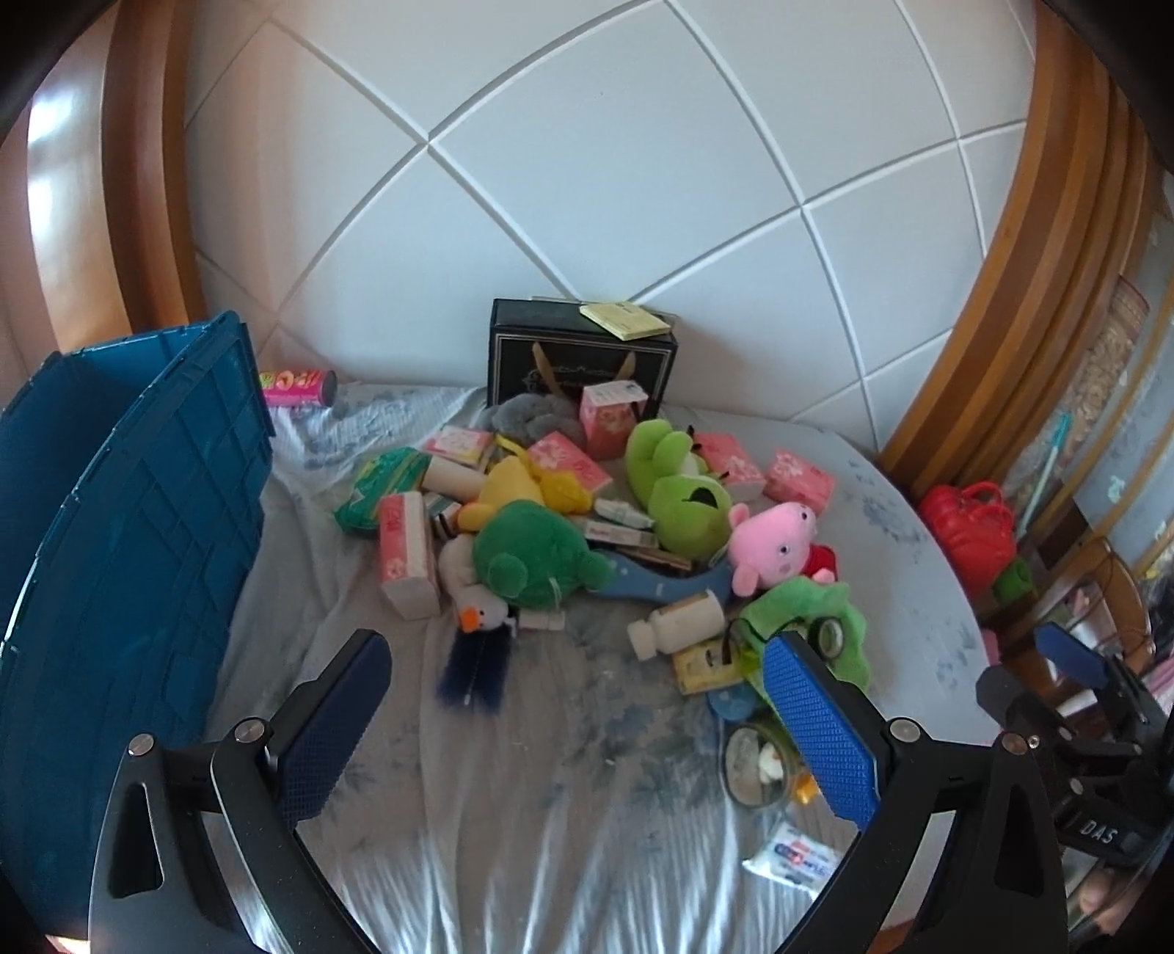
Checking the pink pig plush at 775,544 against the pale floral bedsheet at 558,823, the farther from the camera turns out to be the pink pig plush.
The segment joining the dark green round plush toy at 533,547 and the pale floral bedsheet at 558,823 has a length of 27.6 cm.
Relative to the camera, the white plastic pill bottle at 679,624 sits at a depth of 46.2 cm.
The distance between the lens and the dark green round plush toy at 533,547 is 43.6 cm.
